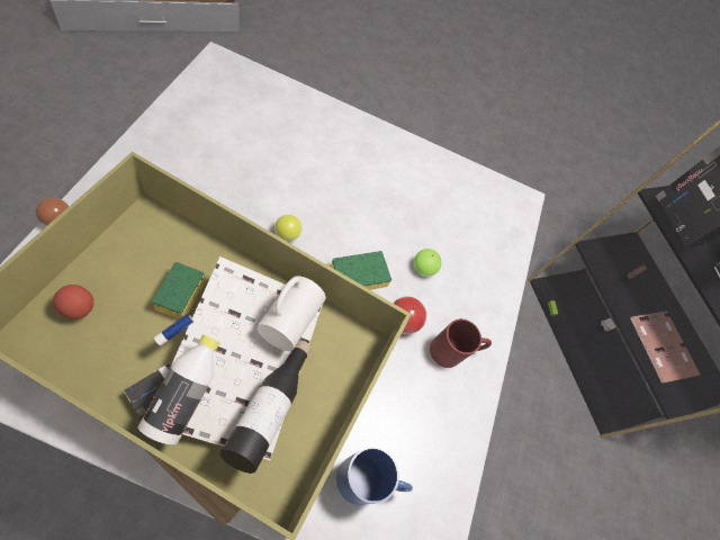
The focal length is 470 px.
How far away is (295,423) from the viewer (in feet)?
2.722

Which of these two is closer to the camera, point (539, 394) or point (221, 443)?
point (221, 443)

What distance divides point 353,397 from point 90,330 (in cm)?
48.4

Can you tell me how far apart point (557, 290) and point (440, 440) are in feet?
4.151

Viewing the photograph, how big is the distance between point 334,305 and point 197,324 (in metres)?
0.272

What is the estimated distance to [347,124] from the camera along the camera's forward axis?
46.78 inches

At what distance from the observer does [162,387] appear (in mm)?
701

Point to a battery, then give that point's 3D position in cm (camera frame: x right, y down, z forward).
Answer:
(173, 330), at (-30.7, 9.9, 77.3)

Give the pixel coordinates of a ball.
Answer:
(288, 227)

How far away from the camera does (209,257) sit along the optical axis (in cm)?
94.0

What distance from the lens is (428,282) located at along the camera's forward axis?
1024mm

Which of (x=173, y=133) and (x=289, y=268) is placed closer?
(x=289, y=268)

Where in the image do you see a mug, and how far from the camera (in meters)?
(291, 313), 0.792 meters

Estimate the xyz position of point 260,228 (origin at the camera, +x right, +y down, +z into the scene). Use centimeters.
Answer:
(-18.2, -7.5, 86.0)

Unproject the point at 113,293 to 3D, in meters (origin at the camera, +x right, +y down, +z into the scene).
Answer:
(-0.456, 0.043, 0.866)

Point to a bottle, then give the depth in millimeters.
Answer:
[180,393], 692 millimeters

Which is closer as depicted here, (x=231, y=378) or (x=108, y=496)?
(x=231, y=378)

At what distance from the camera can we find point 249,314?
0.840m

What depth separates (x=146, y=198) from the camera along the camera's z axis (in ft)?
3.182

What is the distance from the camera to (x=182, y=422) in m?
0.699

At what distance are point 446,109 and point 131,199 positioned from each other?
1.743m
